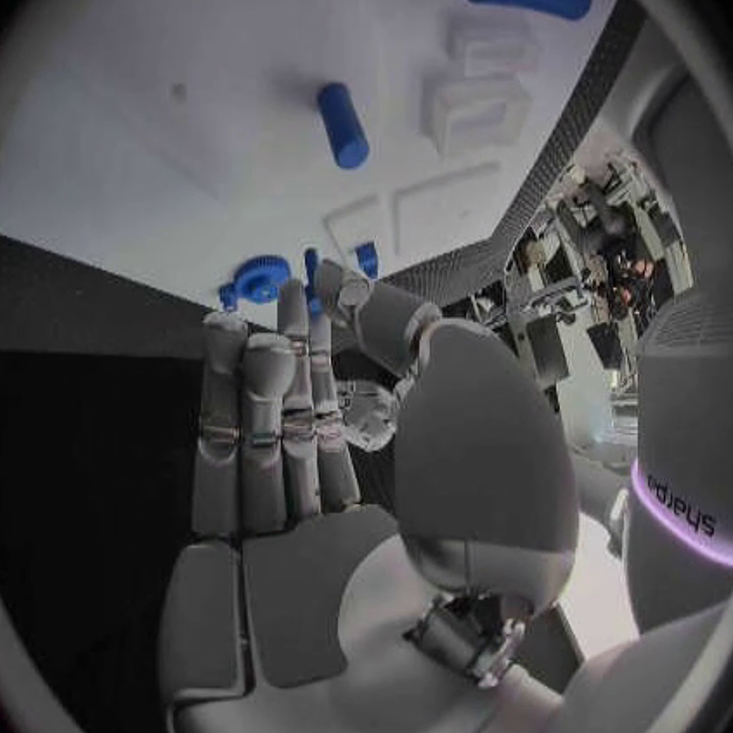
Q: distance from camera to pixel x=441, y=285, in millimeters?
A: Around 473 millimeters.
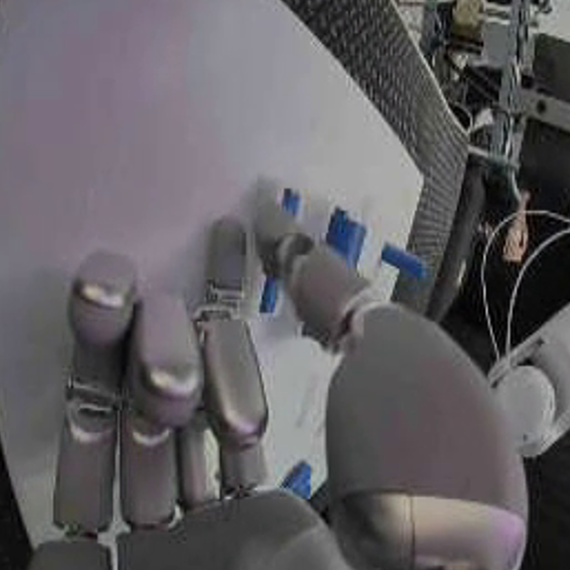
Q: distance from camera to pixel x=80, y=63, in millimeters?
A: Around 67 millimeters.
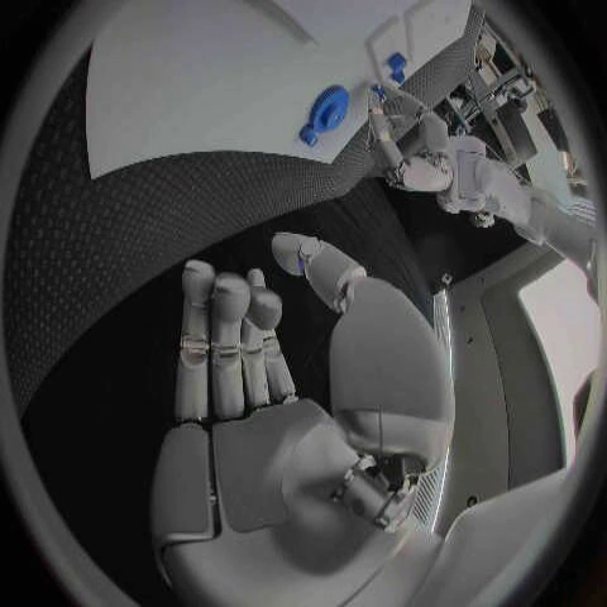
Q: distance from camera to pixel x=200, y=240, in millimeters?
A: Around 219 millimeters.
